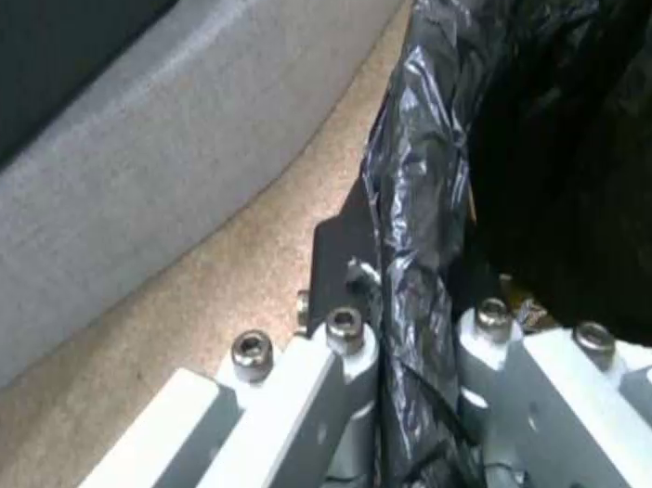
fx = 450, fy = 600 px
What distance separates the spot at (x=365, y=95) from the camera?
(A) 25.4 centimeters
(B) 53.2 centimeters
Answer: B
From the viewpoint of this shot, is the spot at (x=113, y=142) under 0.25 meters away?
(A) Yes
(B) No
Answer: B
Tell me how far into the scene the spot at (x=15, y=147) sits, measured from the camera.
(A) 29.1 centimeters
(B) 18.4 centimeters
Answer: A
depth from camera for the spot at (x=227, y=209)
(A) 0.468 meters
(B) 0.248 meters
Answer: A
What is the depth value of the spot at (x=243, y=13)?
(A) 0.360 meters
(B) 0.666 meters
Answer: A
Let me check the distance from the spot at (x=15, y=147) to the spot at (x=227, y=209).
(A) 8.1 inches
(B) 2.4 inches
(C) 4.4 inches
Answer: A
